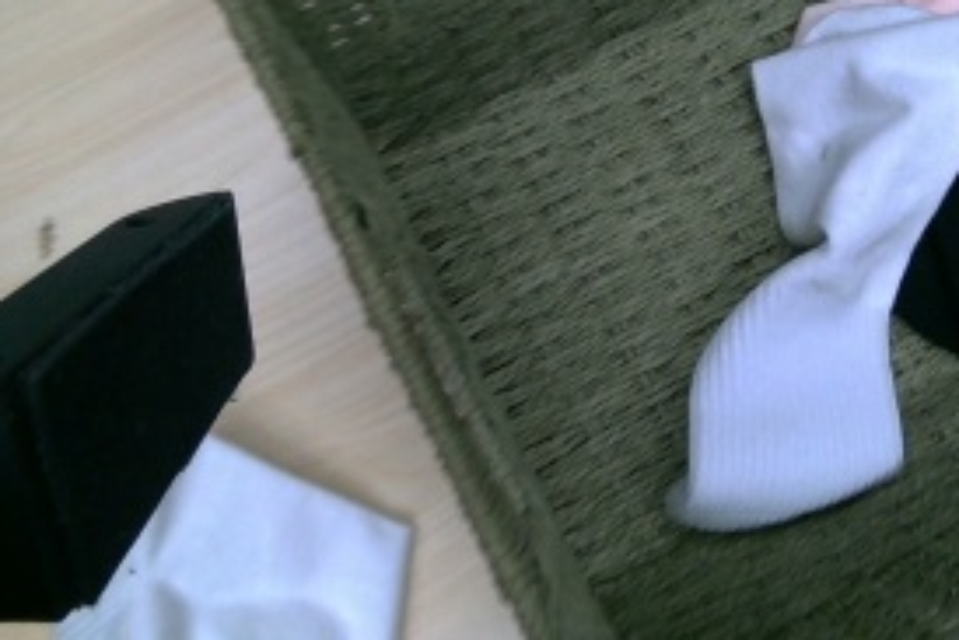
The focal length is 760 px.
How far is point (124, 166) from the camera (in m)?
0.292
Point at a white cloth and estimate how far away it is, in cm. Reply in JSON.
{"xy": [264, 561], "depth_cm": 27.0}
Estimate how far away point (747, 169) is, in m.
0.285
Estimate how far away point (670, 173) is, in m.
0.284
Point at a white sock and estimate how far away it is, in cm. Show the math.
Location: (873, 99)
Opposite edges: (803, 512), (902, 7)
Apparent size = √((902 - 803)² + (512 - 7)²) = 515 px
Real size ≈ 17.5 cm
Distance = focal length × real size / apparent size = 760 × 17.5 / 515 = 25.8 cm
